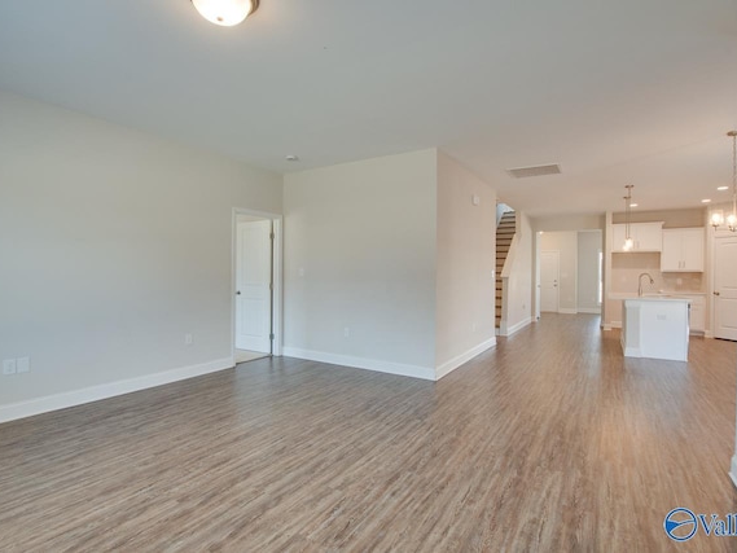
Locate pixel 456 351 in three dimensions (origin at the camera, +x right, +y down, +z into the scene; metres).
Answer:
(1.17, 1.00, 5.08)

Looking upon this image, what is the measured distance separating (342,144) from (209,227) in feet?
6.29

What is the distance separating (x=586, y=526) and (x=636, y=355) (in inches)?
189

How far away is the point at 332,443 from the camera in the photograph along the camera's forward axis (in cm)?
284

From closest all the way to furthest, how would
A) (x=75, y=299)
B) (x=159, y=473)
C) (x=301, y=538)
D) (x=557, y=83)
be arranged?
(x=301, y=538) < (x=159, y=473) < (x=557, y=83) < (x=75, y=299)

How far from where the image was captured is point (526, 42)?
2366mm

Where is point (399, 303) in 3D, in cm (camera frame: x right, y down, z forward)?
(38, 33, 470)

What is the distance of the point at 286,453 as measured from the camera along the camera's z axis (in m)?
2.68

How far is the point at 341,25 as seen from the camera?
226cm

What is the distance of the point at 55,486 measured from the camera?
2.29 m

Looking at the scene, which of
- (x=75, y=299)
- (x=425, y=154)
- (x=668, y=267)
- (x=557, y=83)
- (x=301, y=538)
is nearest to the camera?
(x=301, y=538)

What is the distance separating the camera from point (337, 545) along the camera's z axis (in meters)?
1.77

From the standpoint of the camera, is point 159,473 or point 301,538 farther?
point 159,473

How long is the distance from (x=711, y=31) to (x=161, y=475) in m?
4.26

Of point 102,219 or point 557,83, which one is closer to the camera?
point 557,83

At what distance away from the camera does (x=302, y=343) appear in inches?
220

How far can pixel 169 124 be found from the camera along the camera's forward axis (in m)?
3.85

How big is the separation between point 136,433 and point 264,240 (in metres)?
3.36

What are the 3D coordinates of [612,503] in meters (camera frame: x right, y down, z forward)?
(1.34, 1.24, 2.09)

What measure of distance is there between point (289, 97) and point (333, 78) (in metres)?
0.52

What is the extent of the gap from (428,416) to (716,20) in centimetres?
328

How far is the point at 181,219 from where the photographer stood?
4.46m

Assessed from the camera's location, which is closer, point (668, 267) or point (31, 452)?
point (31, 452)
